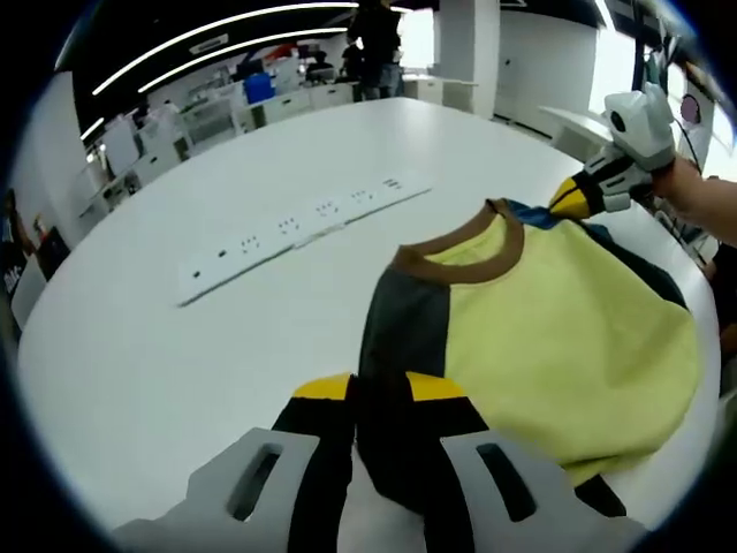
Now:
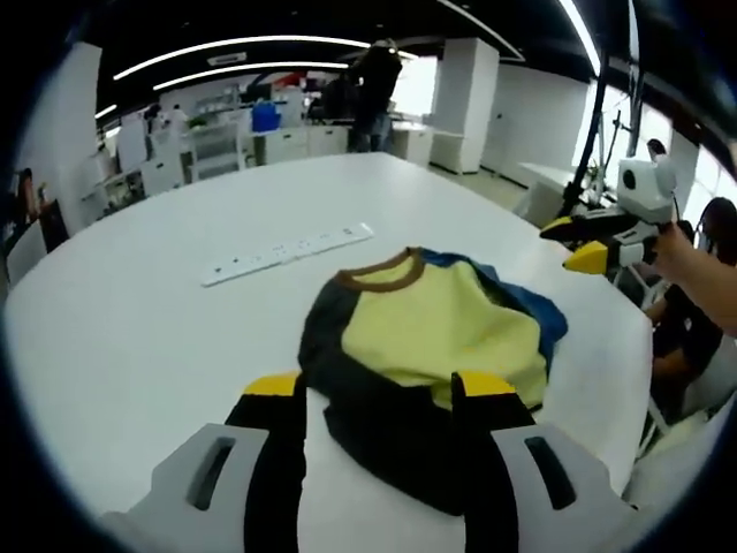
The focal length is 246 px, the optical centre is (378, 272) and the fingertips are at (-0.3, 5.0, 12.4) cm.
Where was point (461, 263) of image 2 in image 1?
[567, 221]
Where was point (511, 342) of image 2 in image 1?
[679, 352]
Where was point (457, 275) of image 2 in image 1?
[576, 241]
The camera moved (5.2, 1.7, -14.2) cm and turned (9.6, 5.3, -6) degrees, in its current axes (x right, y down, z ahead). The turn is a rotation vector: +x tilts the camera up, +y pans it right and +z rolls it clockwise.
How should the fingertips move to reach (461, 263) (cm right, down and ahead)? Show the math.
In image 1: (567, 221)
Lens distortion: too large to triangulate
Depth ~ 34.5 cm
Right of the camera ~ 12.2 cm
Down from the camera ~ -1.4 cm
From the fingertips = (right, down, depth) - fingertips = (12.2, -1.4, 34.5) - (-0.3, 5.0, 12.4) = (12.5, -6.4, 22.1) cm
Would the fingertips close on that exact spot? no
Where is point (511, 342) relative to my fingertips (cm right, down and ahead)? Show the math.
In image 1: (679, 352)
Lens distortion: too large to triangulate
Depth ~ 20.1 cm
Right of the camera ~ 12.7 cm
Down from the camera ~ 6.6 cm
From the fingertips = (right, down, depth) - fingertips = (12.7, 6.6, 20.1) - (-0.3, 5.0, 12.4) = (13.0, 1.6, 7.7) cm
Would the fingertips close on that exact spot? no
